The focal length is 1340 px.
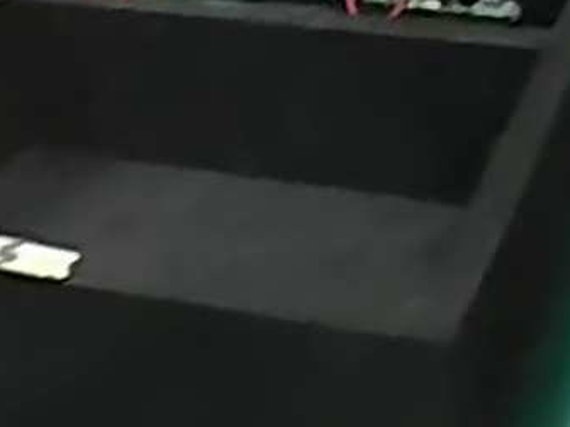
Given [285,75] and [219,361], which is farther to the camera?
[285,75]

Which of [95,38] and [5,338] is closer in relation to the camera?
[5,338]

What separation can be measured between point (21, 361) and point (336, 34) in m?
0.288

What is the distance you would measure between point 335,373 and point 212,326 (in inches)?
1.94

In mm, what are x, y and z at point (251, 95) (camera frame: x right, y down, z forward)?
(-19, -68, 776)

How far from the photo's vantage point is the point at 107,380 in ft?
1.728

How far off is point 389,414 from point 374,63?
11.44 inches

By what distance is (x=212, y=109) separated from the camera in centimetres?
79.0

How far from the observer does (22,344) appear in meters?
0.535

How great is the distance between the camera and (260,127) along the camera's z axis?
78.6 centimetres

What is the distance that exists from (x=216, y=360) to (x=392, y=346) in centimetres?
6.9

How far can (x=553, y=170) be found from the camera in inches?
24.56

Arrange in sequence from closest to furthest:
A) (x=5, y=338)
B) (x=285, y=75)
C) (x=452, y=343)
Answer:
1. (x=452, y=343)
2. (x=5, y=338)
3. (x=285, y=75)

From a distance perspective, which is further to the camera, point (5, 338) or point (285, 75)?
point (285, 75)

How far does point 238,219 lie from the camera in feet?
2.527

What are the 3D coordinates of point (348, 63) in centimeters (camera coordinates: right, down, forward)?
(3.5, -8.4, 74.8)

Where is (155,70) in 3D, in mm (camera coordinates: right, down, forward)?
(-77, -85, 792)

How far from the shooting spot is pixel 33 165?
82.7 cm

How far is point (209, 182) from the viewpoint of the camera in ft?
2.597

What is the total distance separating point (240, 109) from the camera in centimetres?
78.5

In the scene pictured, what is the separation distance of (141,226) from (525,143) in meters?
0.252

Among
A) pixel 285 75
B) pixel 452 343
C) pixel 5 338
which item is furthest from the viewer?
pixel 285 75

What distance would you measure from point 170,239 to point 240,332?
0.263 metres
